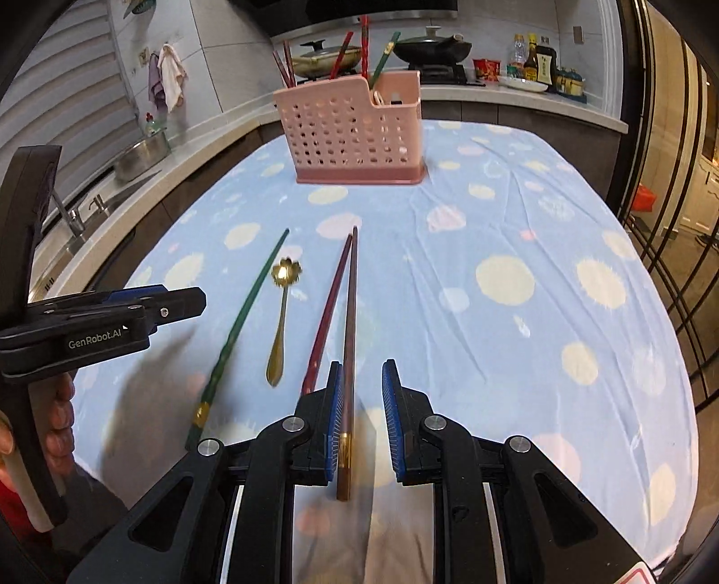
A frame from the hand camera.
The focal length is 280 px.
The scene depth at point <361, 401> is 6.4 inches.
In this photo, of point <363, 218> and point <352, 348>, the one closer to the camera is point <352, 348>.
The real-world distance between point <144, 391> and point <252, 207> is approximately 11.0 inches.
Given point <252, 207> and point <577, 145>, the farther one from the lens is point <577, 145>.
The segment joining point <361, 401> and point <363, 218> has a length of 7.7 inches.
Given point <144, 391> and point <403, 535>, the farther one from the lens is point <144, 391>.
The real-world distance between point <403, 535> and point <577, 145> is approximately 43.3 inches.
